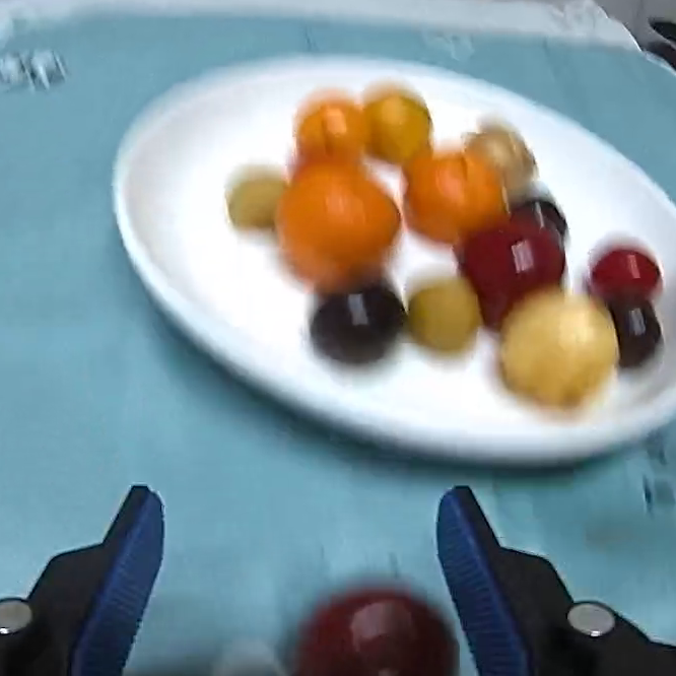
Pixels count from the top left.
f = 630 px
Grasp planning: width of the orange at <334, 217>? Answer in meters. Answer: Close to 0.041 m.
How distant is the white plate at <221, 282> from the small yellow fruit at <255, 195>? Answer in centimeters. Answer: My estimate is 3.7 cm.
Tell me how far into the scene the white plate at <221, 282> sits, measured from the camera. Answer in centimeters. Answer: Its depth is about 23.0 cm.
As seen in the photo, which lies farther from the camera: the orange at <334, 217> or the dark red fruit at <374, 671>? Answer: The orange is deeper.
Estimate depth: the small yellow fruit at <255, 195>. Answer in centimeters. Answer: It's 23.7 cm away.
